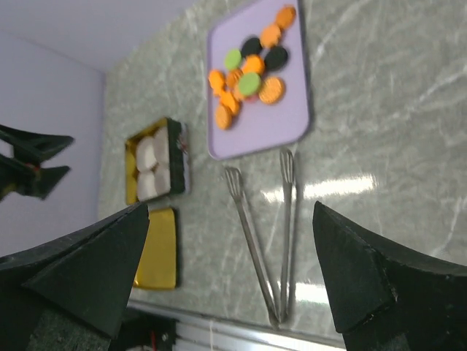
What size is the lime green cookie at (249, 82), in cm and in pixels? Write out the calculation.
Real size ~ 4.1 cm
Endpoints: (249, 72), (249, 95)
Size in pixels = 95 - 72 = 23 px
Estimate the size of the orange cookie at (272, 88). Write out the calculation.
Real size ~ 4.6 cm
Endpoints: (266, 103), (278, 78)
Size in pixels = sqrt((278 - 266)**2 + (103 - 78)**2) = 28 px
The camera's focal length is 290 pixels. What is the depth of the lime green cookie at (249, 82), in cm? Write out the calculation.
Distance = focal length * real size / size in pixels = 290 * 4.1 / 23 = 51.7 cm
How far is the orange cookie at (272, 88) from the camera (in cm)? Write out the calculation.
Distance = focal length * real size / size in pixels = 290 * 4.6 / 28 = 47.6 cm
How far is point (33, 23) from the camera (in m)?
0.749
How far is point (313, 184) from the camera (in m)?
0.438
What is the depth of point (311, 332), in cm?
41.2
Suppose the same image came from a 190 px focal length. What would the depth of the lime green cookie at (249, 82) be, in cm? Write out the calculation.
Distance = focal length * real size / size in pixels = 190 * 4.1 / 23 = 33.9 cm
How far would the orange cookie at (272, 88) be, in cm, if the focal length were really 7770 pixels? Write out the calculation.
Distance = focal length * real size / size in pixels = 7770 * 4.6 / 28 = 1276.5 cm
